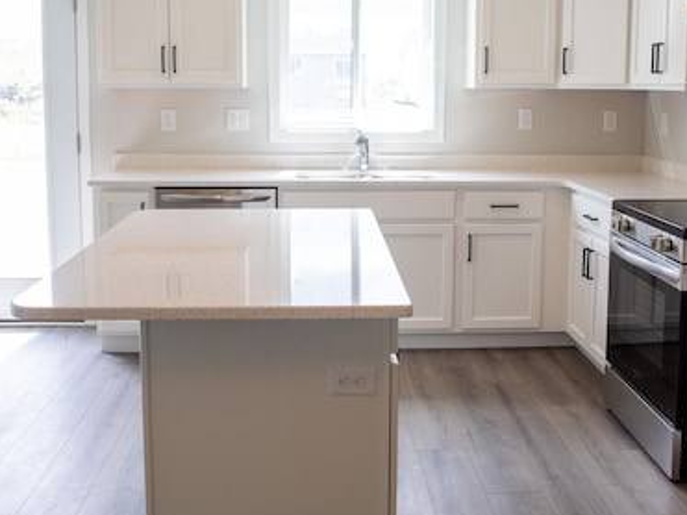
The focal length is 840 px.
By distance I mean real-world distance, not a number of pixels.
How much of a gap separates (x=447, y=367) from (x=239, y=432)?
216 cm

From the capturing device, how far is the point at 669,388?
2877 millimetres

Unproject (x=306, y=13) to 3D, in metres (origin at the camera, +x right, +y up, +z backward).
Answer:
(-0.21, 1.36, -4.65)

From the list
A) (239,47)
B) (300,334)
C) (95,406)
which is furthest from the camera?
(239,47)

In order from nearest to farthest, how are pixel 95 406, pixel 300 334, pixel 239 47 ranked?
pixel 300 334, pixel 95 406, pixel 239 47

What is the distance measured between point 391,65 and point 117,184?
1.66 metres

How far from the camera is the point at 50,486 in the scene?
2944 mm

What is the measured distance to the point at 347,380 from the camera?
6.85 ft

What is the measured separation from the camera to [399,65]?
4713mm

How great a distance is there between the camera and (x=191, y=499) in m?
2.15

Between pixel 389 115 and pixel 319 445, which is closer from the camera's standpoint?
pixel 319 445

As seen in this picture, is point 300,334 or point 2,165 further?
point 2,165

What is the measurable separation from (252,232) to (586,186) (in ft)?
6.20

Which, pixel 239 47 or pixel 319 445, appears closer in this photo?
pixel 319 445

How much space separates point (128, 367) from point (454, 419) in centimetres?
164

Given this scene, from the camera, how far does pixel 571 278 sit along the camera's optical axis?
165 inches

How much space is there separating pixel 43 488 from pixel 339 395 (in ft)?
4.49

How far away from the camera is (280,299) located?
1.86 m

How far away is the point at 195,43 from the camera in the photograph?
4.28 m

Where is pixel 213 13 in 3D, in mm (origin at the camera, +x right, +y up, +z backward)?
(-661, 1245, -4256)

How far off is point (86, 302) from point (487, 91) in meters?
3.32

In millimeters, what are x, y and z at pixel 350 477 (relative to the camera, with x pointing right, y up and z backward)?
(20, -545, -2140)

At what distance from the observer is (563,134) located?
471cm
